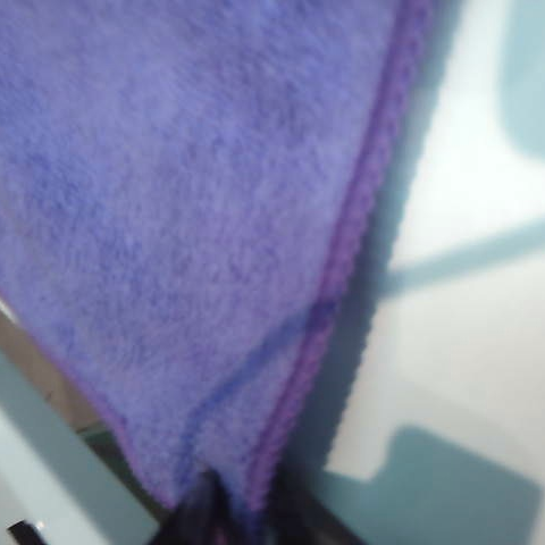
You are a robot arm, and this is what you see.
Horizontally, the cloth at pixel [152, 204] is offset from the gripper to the left.
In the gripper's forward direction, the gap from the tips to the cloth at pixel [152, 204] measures 3.4 cm.
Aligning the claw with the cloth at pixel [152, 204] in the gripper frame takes 2.0 cm to the left and 3.8 cm up.
